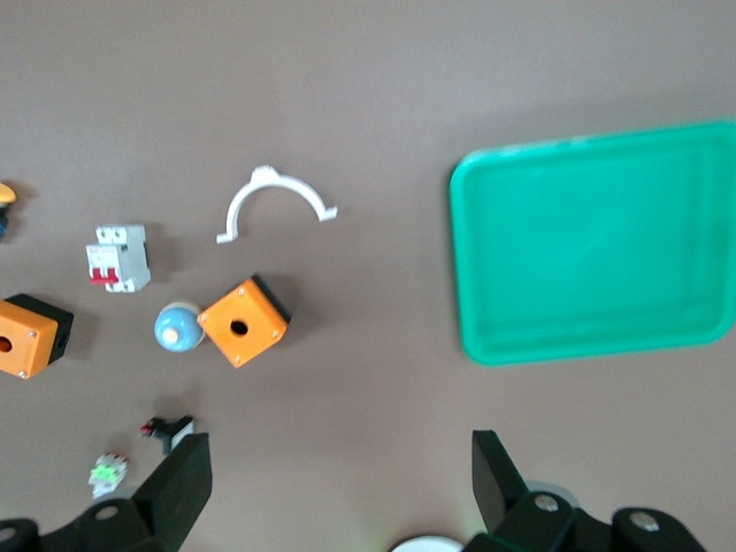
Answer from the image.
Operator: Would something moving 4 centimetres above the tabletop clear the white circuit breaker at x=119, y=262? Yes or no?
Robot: no
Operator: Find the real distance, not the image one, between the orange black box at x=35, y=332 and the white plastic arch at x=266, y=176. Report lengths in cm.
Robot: 34.1
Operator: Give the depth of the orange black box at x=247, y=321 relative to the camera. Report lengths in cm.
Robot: 52.3
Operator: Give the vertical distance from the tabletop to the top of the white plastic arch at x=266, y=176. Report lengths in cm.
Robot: 1.8
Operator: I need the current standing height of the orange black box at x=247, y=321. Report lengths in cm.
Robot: 6.5
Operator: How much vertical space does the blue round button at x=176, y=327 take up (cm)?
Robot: 4.5
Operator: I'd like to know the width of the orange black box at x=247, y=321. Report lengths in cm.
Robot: 8.9
